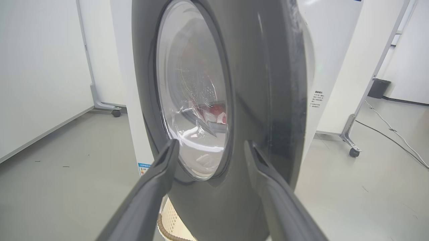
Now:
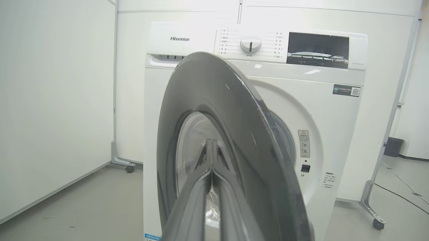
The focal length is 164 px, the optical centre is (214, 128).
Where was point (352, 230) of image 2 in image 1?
[330, 157]
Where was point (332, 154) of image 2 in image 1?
[324, 70]
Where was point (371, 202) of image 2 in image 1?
[350, 135]
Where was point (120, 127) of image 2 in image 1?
[96, 67]
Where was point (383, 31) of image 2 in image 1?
out of view
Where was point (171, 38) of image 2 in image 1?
out of view
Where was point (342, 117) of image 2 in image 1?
[341, 26]
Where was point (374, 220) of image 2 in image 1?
[351, 149]
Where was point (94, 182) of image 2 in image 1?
[81, 128]
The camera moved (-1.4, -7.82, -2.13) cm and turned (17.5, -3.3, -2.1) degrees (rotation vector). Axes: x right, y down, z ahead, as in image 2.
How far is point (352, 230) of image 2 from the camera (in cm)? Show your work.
Same point in image 1: (330, 157)
Lens distortion: too large to triangulate
Depth ≈ 87.5 cm
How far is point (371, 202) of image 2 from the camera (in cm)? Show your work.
Same point in image 1: (350, 135)
Lens distortion: too large to triangulate
Depth ≈ 118.2 cm
